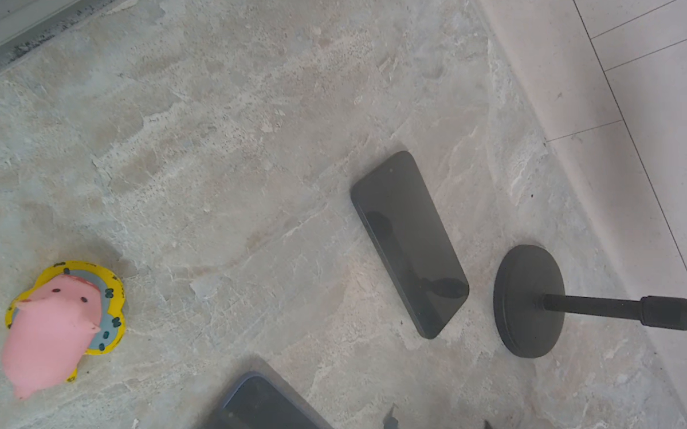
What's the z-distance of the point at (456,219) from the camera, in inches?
14.2 in
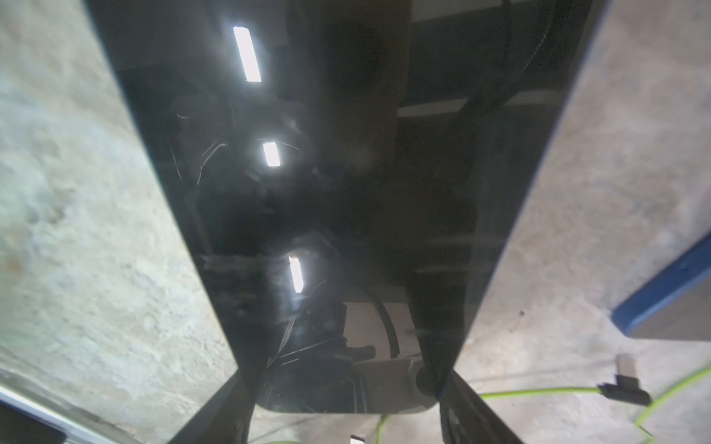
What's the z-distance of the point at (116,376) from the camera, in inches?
4.0 in
